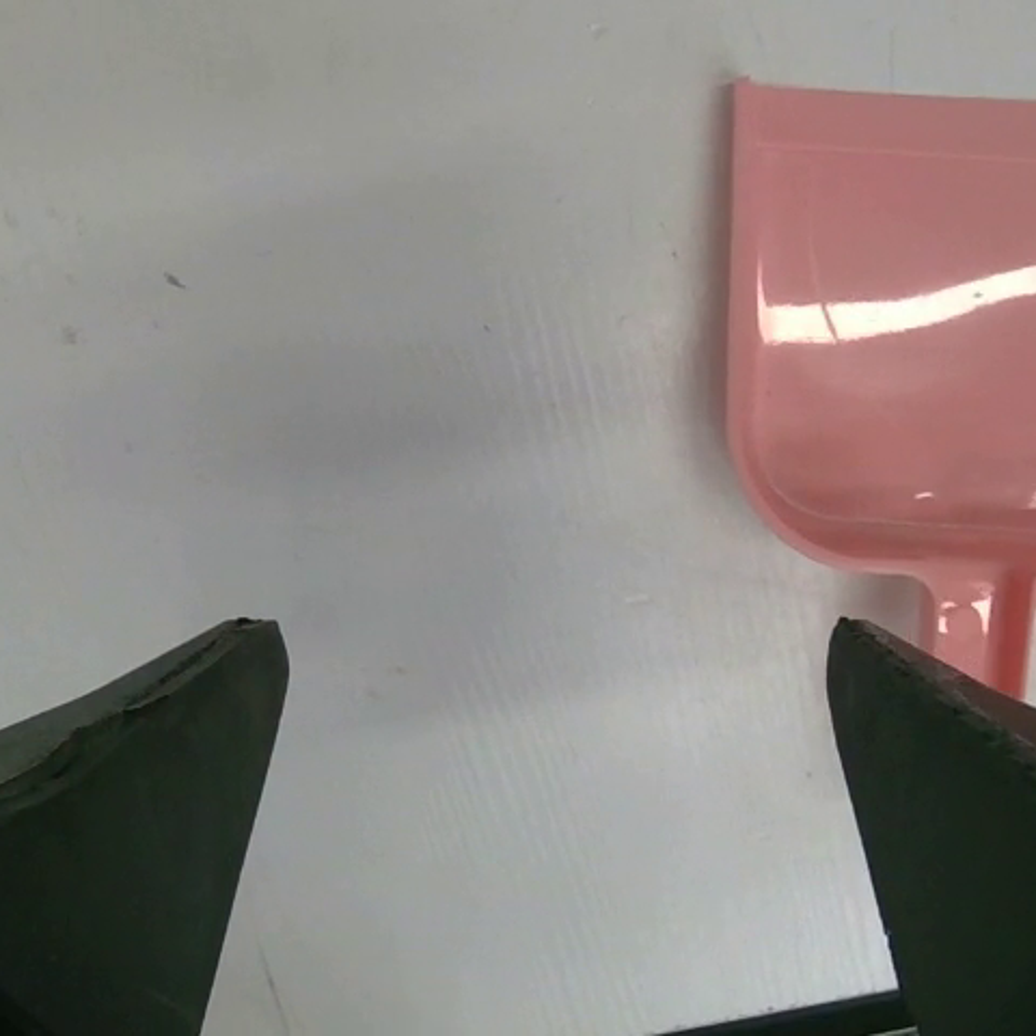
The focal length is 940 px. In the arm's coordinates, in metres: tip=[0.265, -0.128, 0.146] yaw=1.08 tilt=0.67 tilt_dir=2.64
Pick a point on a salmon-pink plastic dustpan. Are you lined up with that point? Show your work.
Salmon-pink plastic dustpan: pixel (1015, 257)
Going straight down, the gripper lands at: (554, 502)
Error right in the image ≈ 0.127 m
Error up in the image ≈ 0.070 m
Image right, in the arm's axes = (cos(yaw), sin(yaw)) = (cos(1.08), sin(1.08)) = (0.471, 0.882)
Image up, in the arm's axes = (-sin(yaw), cos(yaw)) = (-0.882, 0.471)
Move = error right × image right + error up × image up = 0.127 × (0.471, 0.882) + 0.070 × (-0.882, 0.471) = (-0.002, 0.145) m
Goal = tip + move = (0.265, -0.128) + (-0.002, 0.145) = (0.263, 0.017) m
Length of the move = √((-0.002)² + 0.145²) = 0.145 m
Lined up (within 0.02 m)? 0.145 ≥ 0.02, so no
